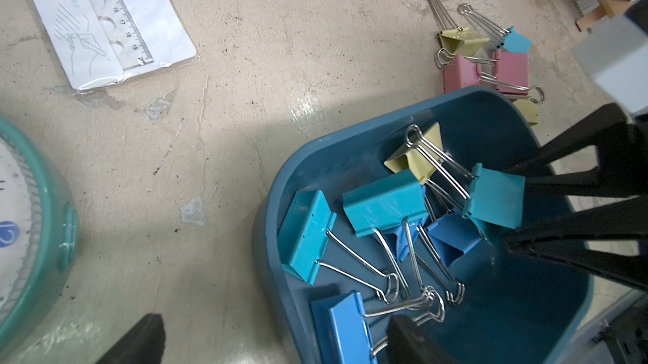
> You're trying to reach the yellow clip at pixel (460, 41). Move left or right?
right
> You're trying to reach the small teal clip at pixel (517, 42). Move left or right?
right
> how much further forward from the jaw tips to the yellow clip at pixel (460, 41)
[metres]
0.279 m
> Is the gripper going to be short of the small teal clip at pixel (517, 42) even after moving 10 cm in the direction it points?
yes
